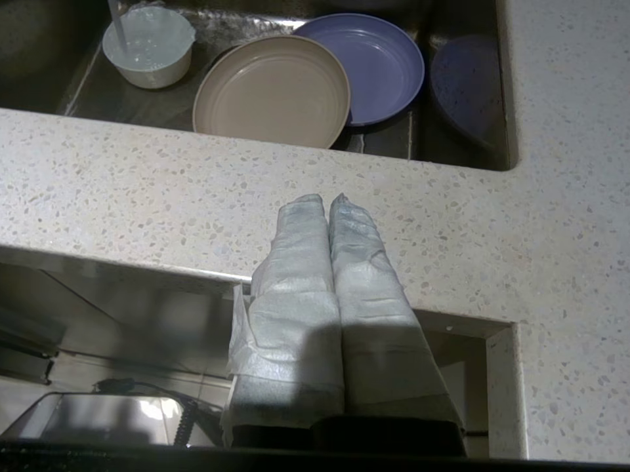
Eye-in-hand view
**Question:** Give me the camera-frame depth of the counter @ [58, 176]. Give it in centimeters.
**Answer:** 25.2 cm

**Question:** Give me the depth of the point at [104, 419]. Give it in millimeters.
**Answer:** 701 mm

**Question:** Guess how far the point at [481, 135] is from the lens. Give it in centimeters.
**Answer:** 33.1 cm

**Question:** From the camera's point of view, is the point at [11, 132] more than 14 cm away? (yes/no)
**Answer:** Yes

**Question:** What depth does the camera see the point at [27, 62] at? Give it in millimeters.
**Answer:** 463 mm

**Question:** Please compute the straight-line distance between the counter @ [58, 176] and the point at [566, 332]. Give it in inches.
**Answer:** 12.0 in

